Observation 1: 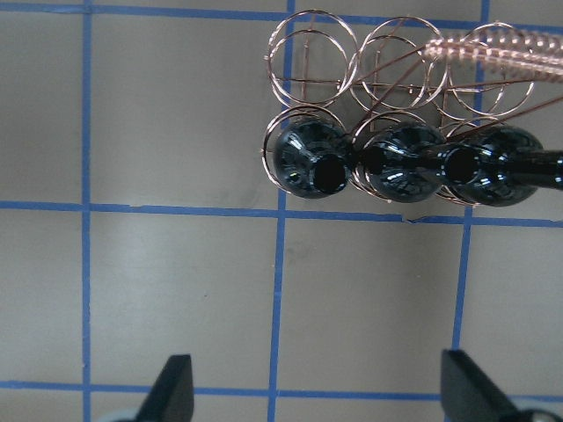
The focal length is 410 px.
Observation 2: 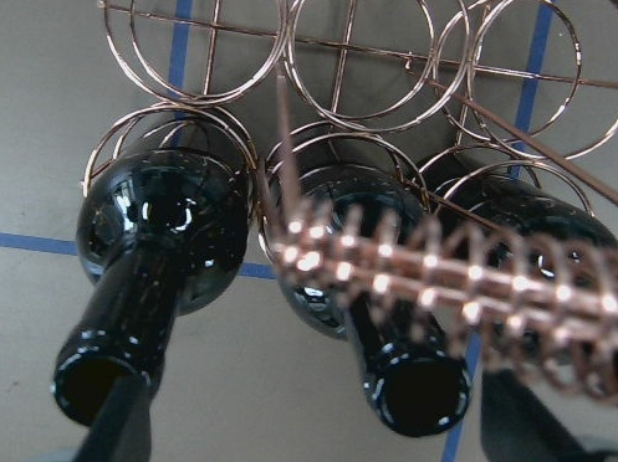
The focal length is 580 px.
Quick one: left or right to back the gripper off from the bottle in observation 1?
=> Left
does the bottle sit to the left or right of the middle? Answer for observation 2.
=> Left
